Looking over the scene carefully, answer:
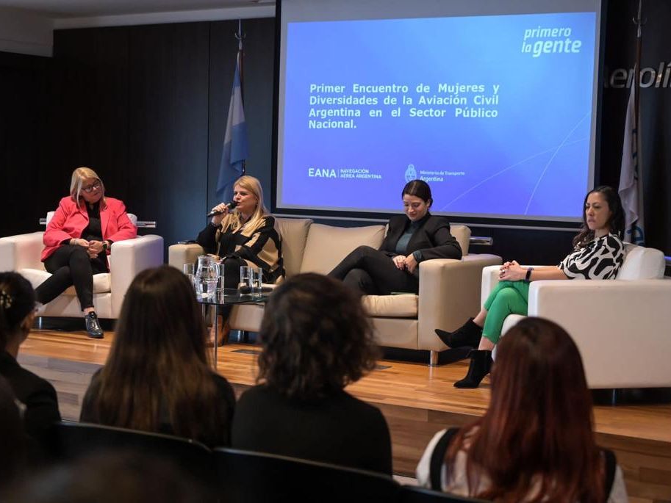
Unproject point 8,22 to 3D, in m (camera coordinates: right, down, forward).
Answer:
(-2.92, -2.05, 8.26)

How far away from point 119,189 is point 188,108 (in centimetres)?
104

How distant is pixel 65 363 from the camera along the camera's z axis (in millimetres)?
5034

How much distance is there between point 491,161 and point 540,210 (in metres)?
0.49

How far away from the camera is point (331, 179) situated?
705 centimetres

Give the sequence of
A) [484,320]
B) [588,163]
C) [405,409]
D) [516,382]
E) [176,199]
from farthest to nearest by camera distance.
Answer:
1. [176,199]
2. [588,163]
3. [484,320]
4. [405,409]
5. [516,382]

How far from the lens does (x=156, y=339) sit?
2039mm

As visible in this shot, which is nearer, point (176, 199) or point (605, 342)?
point (605, 342)

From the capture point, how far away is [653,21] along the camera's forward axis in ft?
20.5

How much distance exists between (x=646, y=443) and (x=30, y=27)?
683 cm

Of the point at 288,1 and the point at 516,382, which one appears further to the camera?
the point at 288,1

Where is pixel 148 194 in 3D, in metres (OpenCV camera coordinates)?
(-1.70, -0.52, 8.45)

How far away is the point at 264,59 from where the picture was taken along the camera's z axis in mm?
7831

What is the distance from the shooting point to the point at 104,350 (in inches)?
219

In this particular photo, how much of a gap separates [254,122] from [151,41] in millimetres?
1297

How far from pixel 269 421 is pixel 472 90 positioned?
5.03m

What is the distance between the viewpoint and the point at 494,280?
16.6 ft

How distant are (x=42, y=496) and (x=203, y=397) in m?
1.28

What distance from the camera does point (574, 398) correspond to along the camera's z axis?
68.1 inches

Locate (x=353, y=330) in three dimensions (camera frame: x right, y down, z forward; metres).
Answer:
(0.04, 0.17, 1.94)

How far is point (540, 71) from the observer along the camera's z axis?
6.31 meters

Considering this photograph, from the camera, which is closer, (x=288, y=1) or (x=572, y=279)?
(x=572, y=279)

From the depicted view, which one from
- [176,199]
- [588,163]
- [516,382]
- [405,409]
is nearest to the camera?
[516,382]
